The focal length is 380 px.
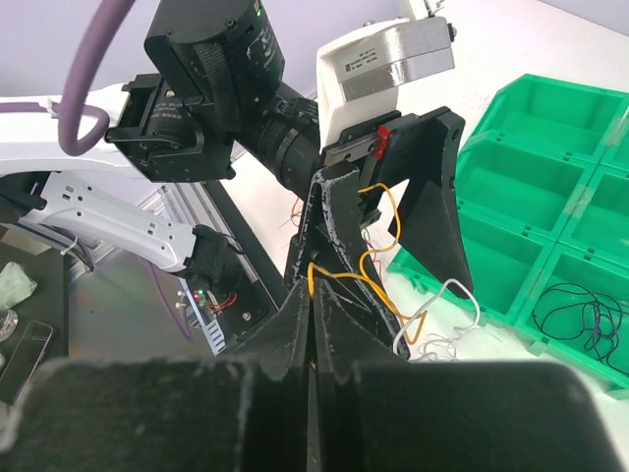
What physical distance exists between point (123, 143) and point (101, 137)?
1.6cm

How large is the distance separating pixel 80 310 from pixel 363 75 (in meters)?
0.818

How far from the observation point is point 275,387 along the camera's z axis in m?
0.042

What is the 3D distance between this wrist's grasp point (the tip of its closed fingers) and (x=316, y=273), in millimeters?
83

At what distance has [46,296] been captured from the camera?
796 mm

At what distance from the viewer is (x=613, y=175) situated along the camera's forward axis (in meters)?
0.470

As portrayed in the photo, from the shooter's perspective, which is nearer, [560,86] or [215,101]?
[215,101]

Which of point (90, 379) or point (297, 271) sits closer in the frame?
point (90, 379)

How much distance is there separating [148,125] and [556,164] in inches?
19.82

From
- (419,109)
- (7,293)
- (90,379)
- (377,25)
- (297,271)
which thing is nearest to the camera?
(90,379)

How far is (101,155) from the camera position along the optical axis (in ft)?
0.971

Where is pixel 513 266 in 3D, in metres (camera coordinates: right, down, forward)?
(0.279, 0.036, 0.538)

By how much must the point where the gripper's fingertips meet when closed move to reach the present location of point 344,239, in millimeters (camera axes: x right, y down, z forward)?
(16, -18, 52)

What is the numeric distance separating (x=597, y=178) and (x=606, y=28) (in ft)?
1.204

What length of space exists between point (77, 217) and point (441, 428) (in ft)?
1.660

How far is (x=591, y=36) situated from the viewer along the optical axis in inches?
25.76

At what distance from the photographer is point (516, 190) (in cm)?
58.2

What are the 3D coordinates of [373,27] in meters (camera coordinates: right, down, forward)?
(0.026, -0.096, 0.170)

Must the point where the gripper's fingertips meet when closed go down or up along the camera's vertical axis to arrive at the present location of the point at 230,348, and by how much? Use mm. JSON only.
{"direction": "down", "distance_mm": 158}

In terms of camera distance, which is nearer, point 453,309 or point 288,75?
point 453,309

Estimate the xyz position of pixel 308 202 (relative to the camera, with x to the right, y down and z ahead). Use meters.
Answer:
(-0.004, -0.020, 0.199)

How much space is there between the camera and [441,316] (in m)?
0.545

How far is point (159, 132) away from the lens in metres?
0.262

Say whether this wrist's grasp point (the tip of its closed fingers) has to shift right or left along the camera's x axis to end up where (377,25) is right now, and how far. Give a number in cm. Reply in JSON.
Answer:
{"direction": "right", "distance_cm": 2.9}

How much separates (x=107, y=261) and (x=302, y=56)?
0.604 m

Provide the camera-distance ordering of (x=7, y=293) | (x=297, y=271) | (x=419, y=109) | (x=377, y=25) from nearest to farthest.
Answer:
(x=377, y=25) < (x=297, y=271) < (x=419, y=109) < (x=7, y=293)

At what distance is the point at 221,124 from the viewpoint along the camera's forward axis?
10.05 inches
